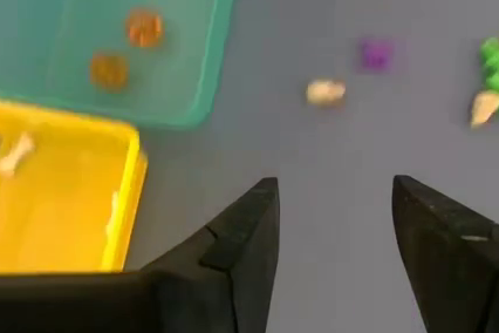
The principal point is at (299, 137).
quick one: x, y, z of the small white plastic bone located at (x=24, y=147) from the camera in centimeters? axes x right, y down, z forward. (-17.3, 0.8, 24.0)
